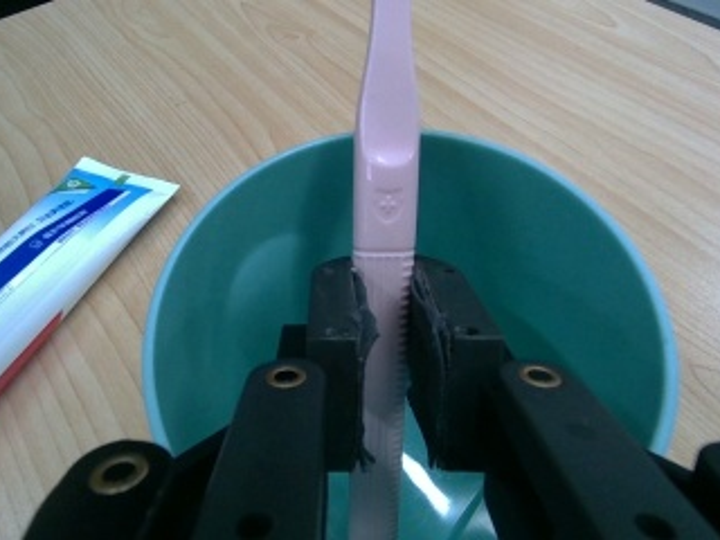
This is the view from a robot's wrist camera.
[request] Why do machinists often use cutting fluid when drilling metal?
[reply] It cools and lubricates the drill bit so it cuts better and lasts longer.
[request] Not the pixel distance, the real one: how far is the surface at (50, 277) from the teal cup near (583, 271)? Give it in millimetres. Tell me briefly.
[reply] 186 mm
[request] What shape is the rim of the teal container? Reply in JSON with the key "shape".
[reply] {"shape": "round"}
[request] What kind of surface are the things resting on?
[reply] A light wood-grain tabletop
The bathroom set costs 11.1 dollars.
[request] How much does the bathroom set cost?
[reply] 11.1 dollars
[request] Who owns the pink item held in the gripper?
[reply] Can't tell from the photo
